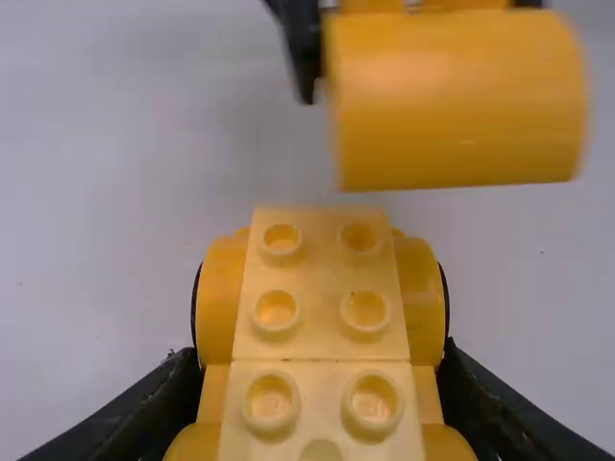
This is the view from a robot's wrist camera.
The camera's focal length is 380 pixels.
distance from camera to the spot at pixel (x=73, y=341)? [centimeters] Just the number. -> 10.7
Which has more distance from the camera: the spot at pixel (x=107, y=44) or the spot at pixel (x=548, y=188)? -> spot at pixel (x=107, y=44)
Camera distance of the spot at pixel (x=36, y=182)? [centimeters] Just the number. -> 14.8
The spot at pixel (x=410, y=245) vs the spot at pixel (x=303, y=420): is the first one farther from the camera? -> yes
